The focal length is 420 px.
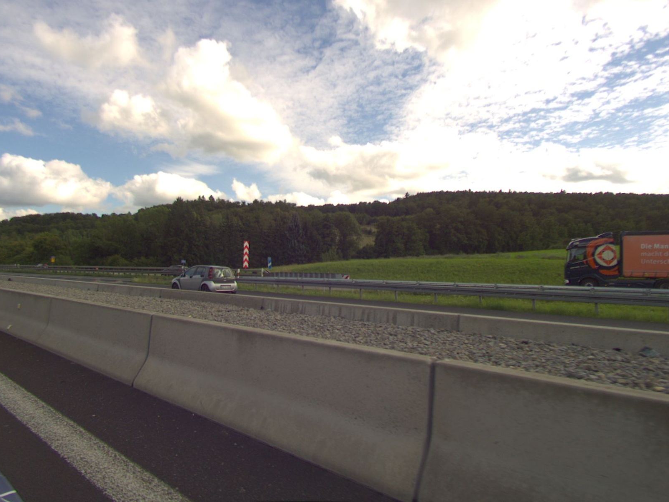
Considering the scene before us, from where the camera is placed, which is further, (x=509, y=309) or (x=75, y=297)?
(x=509, y=309)

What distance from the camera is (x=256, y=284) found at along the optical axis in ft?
58.9

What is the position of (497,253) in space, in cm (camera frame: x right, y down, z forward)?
(2307, 39, 6104)

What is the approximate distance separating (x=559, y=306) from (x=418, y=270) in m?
30.4

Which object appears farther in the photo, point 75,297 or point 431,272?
point 431,272

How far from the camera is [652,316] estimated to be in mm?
14461

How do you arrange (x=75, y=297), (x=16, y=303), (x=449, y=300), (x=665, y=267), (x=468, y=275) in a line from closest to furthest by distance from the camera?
1. (x=16, y=303)
2. (x=75, y=297)
3. (x=449, y=300)
4. (x=665, y=267)
5. (x=468, y=275)

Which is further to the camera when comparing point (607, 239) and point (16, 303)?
point (607, 239)

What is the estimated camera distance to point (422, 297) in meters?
22.3

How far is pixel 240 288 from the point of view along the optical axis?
56.6 ft

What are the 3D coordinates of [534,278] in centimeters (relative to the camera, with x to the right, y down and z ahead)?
(1898, 251, 4114)

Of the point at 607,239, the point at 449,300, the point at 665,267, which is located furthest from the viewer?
the point at 607,239

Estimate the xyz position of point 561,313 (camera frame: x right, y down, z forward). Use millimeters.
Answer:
(8198, 2193, 15760)

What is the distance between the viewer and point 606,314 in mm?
15289

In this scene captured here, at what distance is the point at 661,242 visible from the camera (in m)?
27.5

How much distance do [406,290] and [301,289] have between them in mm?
8959

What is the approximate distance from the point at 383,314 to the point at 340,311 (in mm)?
1475

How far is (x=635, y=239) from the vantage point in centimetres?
2821

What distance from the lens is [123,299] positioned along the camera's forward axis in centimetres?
856

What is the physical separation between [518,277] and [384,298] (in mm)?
25435

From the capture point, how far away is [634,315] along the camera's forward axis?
1482 cm

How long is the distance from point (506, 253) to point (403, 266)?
17274 millimetres

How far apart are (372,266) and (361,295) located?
105 ft
